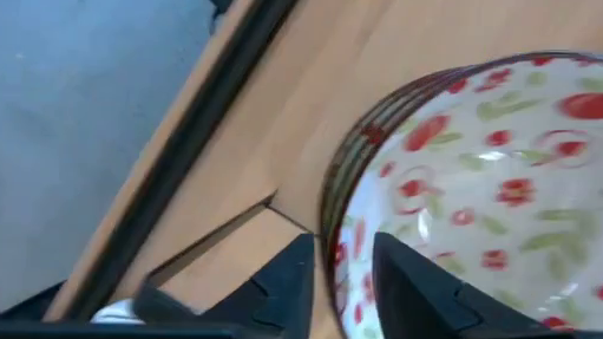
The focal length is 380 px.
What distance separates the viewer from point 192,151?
27.4 centimetres

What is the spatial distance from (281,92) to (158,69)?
2.981ft

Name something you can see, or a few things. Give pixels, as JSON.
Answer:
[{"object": "top bowl", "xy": [493, 194]}]

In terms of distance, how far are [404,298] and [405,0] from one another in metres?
0.218

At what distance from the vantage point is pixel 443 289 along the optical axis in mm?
69

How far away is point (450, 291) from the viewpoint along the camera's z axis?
6.9 cm

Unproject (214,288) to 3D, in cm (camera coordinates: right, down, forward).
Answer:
(-6.7, 9.2, 29.1)

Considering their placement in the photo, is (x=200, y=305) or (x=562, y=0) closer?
(x=562, y=0)

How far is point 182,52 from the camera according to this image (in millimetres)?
1051

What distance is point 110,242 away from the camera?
0.941 feet

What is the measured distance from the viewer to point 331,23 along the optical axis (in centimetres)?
25.9

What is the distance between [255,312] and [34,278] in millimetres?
1408

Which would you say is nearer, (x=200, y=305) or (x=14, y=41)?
(x=200, y=305)

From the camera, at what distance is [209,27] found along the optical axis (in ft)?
3.389

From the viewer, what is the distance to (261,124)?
27.2cm

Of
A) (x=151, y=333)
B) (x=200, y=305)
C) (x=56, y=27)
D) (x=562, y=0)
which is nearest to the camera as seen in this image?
(x=151, y=333)

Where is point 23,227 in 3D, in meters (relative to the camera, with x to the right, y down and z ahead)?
(-0.849, 0.176, 1.158)

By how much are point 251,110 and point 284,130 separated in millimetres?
27
